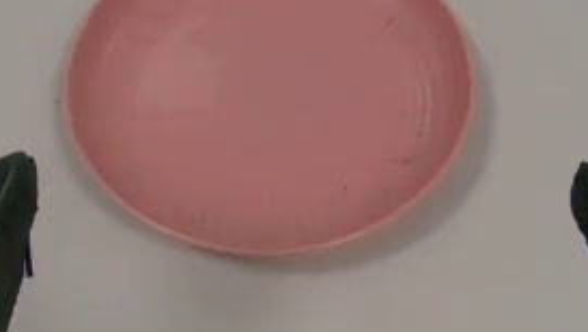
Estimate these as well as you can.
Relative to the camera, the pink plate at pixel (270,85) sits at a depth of 35.2 centimeters.
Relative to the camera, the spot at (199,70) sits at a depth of 35.1 centimeters.
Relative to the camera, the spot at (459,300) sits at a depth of 29.4 centimeters.
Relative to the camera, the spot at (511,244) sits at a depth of 31.0 centimeters.
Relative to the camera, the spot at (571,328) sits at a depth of 29.1 centimeters.
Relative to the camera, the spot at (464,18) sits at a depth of 38.6 centimeters.
